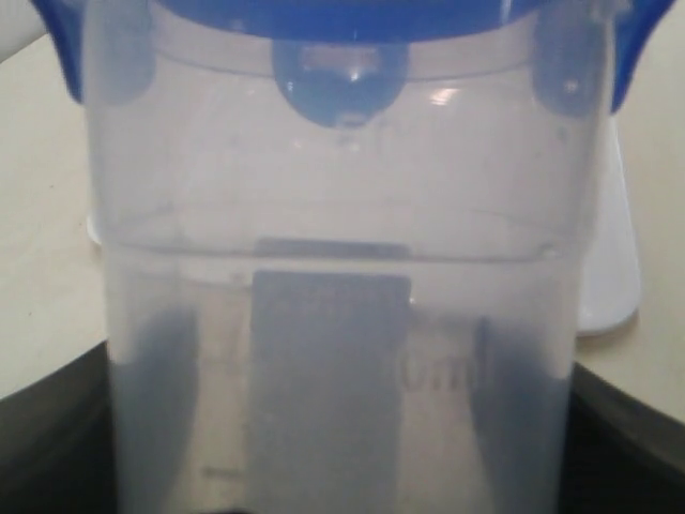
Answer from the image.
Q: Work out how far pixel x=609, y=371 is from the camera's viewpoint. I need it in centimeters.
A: 19.6 centimeters.
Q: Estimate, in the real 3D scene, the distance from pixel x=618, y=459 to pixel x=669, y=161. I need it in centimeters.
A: 25.9 centimeters.
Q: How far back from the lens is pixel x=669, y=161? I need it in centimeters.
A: 28.2 centimeters.
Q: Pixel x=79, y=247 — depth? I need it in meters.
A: 0.271 meters.
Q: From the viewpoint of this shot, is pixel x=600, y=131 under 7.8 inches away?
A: No.
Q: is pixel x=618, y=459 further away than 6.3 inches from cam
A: No.
